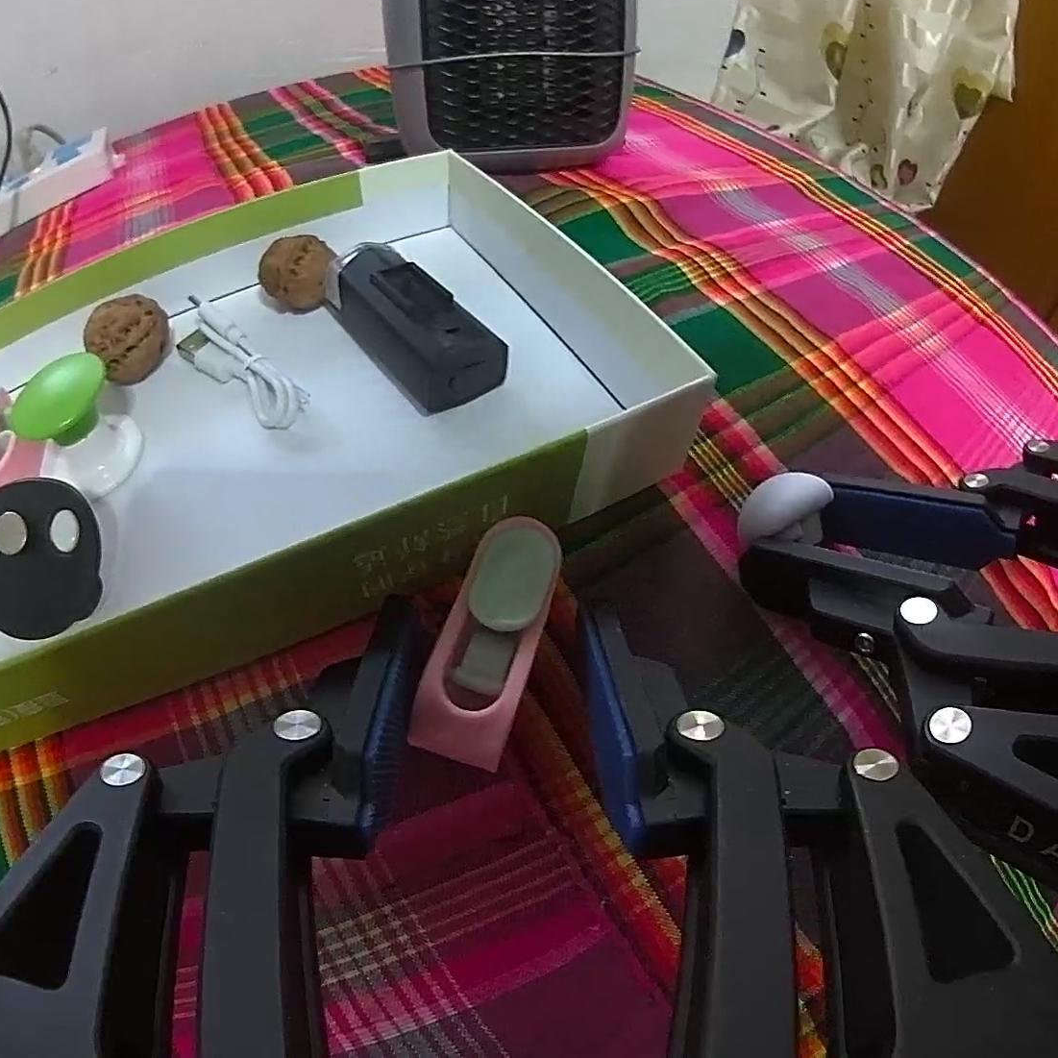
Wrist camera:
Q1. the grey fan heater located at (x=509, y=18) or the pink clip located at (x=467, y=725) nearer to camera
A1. pink clip

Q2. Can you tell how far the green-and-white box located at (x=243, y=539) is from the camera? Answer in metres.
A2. 0.138

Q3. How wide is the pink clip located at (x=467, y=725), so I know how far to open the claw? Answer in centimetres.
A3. 1.7

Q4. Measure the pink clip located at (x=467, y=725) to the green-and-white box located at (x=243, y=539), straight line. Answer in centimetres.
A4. 7.7

